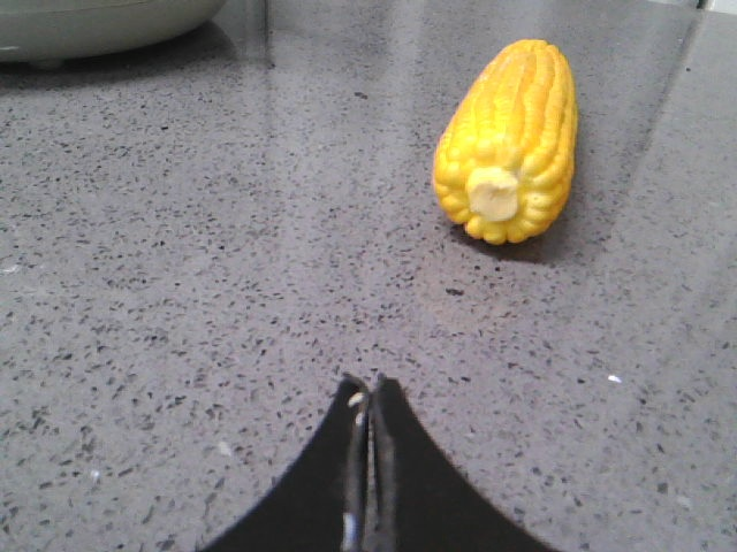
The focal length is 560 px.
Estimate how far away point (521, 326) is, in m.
0.19
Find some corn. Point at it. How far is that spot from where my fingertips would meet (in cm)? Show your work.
Where the fingertips would meet: at (376, 416), depth ≈ 11.7 cm
Corn: at (511, 137), depth ≈ 19.2 cm
Forward = object depth - fingertip depth = 19.2 - 11.7 = 7.5 cm
Right of the fingertips ≈ 4.7 cm
Down from the fingertips ≈ -7.5 cm
Straight-line distance = √(forward² + right² + down²) = √(7.5² + 4.7² + (-7.5)²) = 11.6 cm
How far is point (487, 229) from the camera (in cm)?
20.6
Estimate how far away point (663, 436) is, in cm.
15.8
